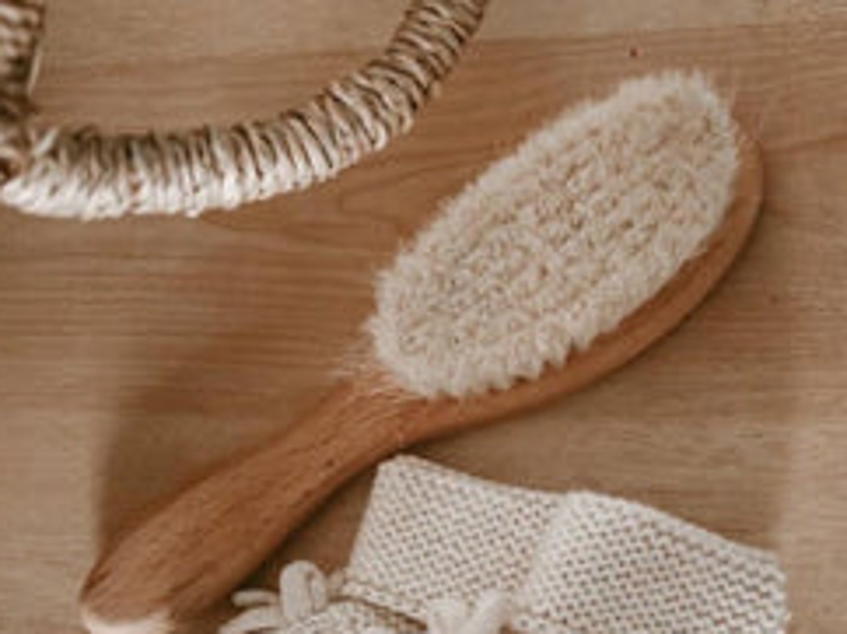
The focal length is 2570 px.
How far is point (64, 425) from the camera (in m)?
0.47
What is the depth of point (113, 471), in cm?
46.2
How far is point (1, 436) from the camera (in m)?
0.47
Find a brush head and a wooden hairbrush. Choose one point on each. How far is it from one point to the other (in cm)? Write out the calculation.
Brush head: pixel (558, 239), depth ≈ 44.5 cm
Wooden hairbrush: pixel (474, 331), depth ≈ 44.7 cm
Offset across the image ≈ 2.1 cm
Depth offset = 44.7 − 44.5 = 0.2 cm
Distance = √(offset across the image² + depth offset²) = √(2.1² + 0.2²) = 2.1 cm
